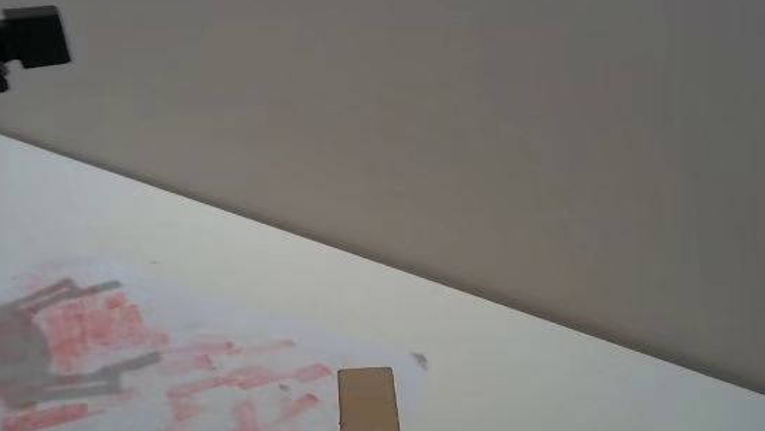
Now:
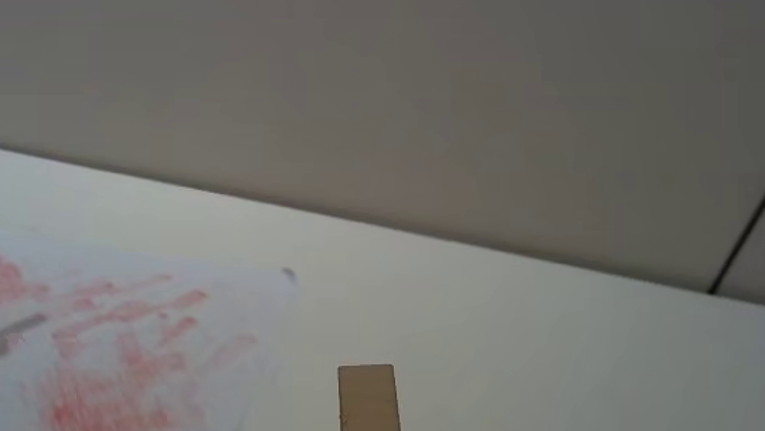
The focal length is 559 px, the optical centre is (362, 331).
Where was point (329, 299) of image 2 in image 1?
[464, 395]
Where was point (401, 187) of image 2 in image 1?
[549, 276]
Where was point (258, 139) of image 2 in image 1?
[402, 206]
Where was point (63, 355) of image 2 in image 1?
[177, 418]
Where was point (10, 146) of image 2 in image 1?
[143, 178]
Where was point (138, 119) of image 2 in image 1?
[278, 170]
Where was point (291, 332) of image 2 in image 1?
[421, 428]
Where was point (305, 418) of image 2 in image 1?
out of view
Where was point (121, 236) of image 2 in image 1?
[246, 290]
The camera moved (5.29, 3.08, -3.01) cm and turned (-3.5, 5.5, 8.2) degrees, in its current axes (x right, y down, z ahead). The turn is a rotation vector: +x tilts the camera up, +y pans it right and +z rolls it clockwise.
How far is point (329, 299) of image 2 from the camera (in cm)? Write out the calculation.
In image 1: (464, 395)
Lens distortion: small
Corrected for the turn = (464, 395) rotated by (3.5, -5.5, -8.2) degrees = (415, 349)
Parallax in x = 415 - 329 = 86 px
Pixels from centre = 415 - 362 = 53 px
Depth = (focal length · move right - pixels from centre · move ahead) / parallax = (559 · 5.29 - 53 · (-3.01)) / 86 = (2957.11 - (-159.53)) / 86 = 3116.64 / 86 = 36.2 cm
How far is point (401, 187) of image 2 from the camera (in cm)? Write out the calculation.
In image 1: (549, 276)
Lens distortion: small
Corrected for the turn = (549, 276) rotated by (3.5, -5.5, -8.2) degrees = (481, 221)
Parallax in x = 481 - 401 = 80 px
Pixels from centre = 481 - 362 = 119 px
Depth = (focal length · move right - pixels from centre · move ahead) / parallax = (559 · 5.29 - 119 · (-3.01)) / 80 = (2957.11 - (-358.19)) / 80 = 3315.3 / 80 = 41.4 cm
